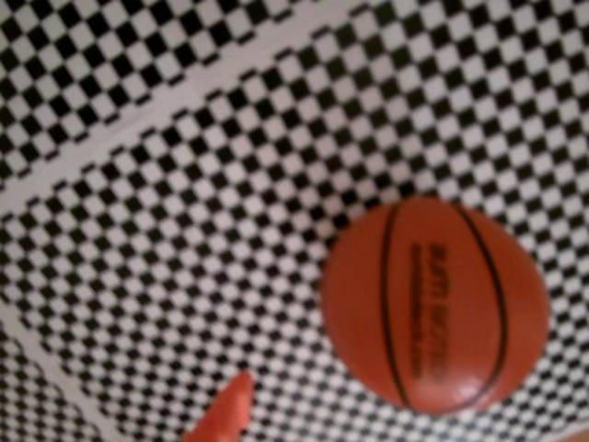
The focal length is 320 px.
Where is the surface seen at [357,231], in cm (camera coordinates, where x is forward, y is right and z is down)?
(9.2, 1.9, 0.2)

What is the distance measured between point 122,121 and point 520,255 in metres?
0.13

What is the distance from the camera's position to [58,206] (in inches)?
4.85

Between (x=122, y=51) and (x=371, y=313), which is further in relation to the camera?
(x=122, y=51)

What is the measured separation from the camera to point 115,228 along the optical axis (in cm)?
12.7

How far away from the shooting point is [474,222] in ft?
0.26

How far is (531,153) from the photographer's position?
0.12m

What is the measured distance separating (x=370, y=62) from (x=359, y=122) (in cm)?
1.9

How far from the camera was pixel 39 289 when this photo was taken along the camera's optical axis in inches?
5.38

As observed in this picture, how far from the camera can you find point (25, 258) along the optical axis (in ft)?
0.43

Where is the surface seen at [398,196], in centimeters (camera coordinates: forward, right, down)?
(12.3, 4.1, -1.1)

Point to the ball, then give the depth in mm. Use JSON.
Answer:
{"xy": [435, 303], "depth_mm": 72}

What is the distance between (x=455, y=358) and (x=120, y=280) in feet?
0.42

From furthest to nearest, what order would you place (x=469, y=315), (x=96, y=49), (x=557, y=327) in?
(x=557, y=327) → (x=96, y=49) → (x=469, y=315)

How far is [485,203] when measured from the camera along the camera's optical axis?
0.12 metres

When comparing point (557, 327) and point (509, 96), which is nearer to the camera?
point (509, 96)

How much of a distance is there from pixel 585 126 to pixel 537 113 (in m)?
0.02

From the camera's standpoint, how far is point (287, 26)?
10.3cm
